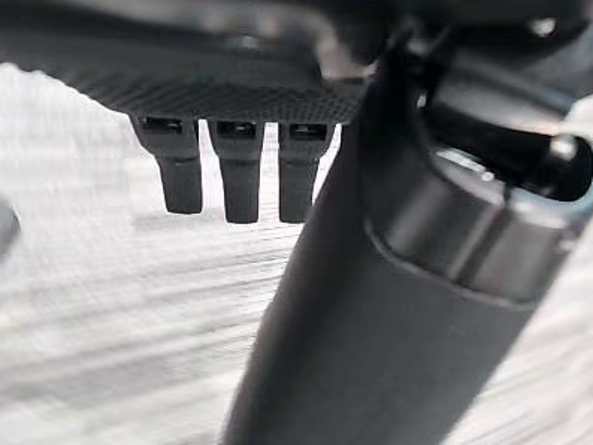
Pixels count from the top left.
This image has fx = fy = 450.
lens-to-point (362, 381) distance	7.5 centimetres
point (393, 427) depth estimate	7.9 centimetres
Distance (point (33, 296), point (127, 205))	16.1 centimetres
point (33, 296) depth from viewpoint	54.0 centimetres
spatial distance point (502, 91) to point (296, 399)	5.9 centimetres
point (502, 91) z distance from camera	6.0 centimetres
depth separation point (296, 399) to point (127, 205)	51.6 centimetres
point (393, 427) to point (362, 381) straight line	1.2 centimetres
